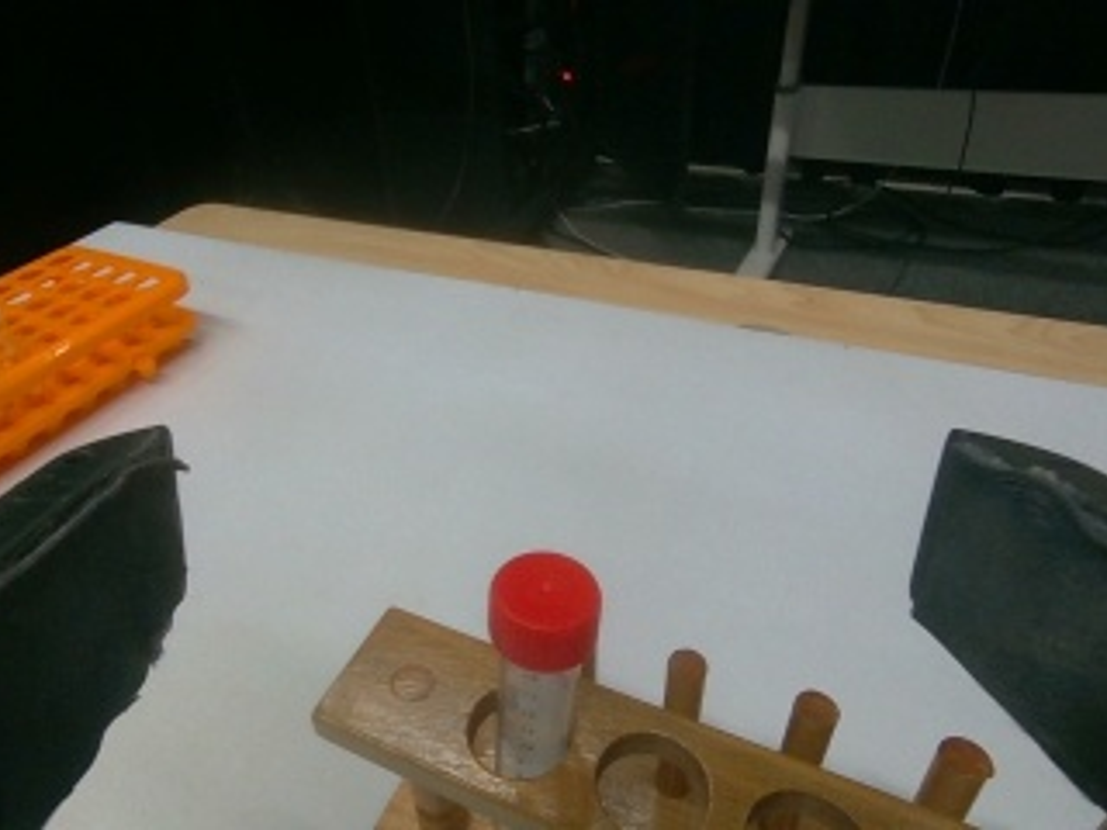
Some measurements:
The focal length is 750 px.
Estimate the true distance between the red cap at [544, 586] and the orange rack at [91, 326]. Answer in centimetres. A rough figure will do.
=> 36
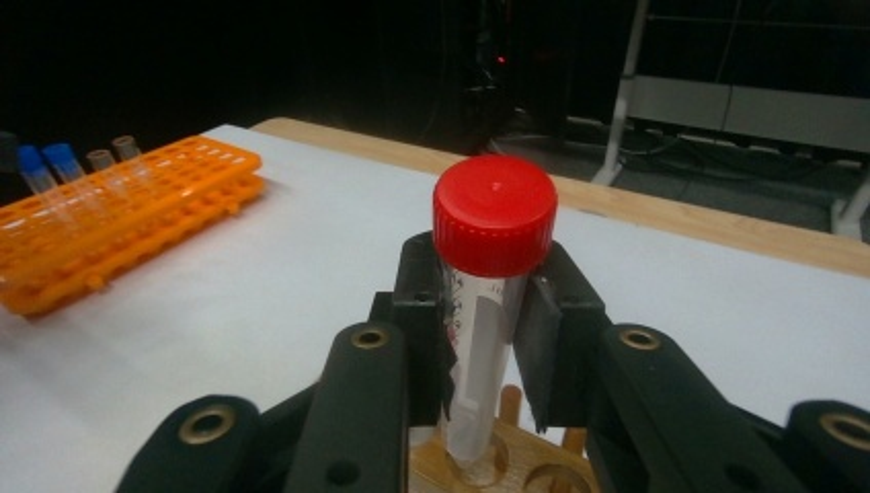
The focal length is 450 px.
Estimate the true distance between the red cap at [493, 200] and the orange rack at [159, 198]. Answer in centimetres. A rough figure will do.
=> 42
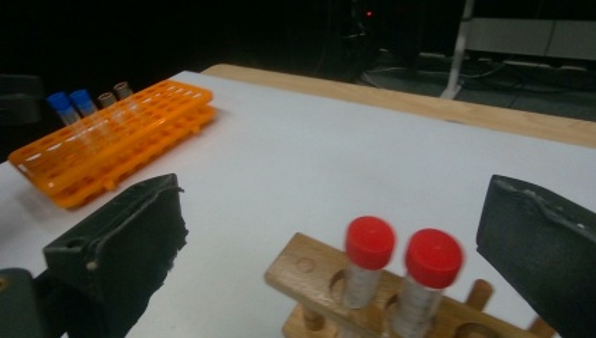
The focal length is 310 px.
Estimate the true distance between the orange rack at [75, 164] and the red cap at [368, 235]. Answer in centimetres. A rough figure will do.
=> 36
